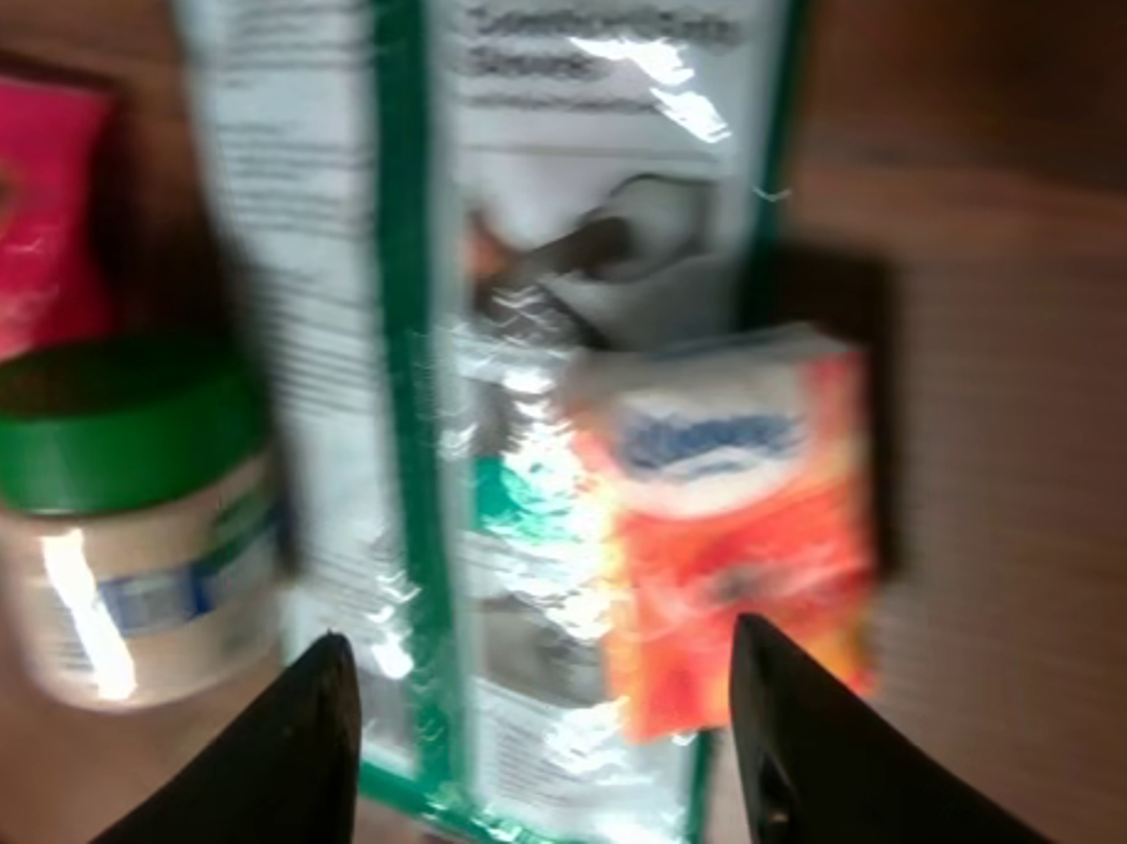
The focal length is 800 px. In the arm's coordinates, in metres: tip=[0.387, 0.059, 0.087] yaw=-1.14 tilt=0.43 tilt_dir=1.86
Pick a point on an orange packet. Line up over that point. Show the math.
Orange packet: at (719, 436)
Where the gripper would land: (650, 498)
Error right in the image ≈ 0.009 m
Error up in the image ≈ 0.011 m
Image right, in the arm's axes = (cos(yaw), sin(yaw)) = (cos(-1.14), sin(-1.14)) = (0.418, -0.909)
Image up, in the arm's axes = (-sin(yaw), cos(yaw)) = (0.909, 0.418)
Move = error right * image right + error up * image up = 0.009 * (0.418, -0.909) + 0.011 * (0.909, 0.418) = (0.014, -0.004) m
New position = tip + move = (0.387, 0.059) + (0.014, -0.004) = (0.401, 0.055) m
Length of the move = sqrt(0.014^2 + (-0.004)^2) = 0.015 m
Lined up to begin with (within 0.02 m)? 0.015 < 0.02, so yes
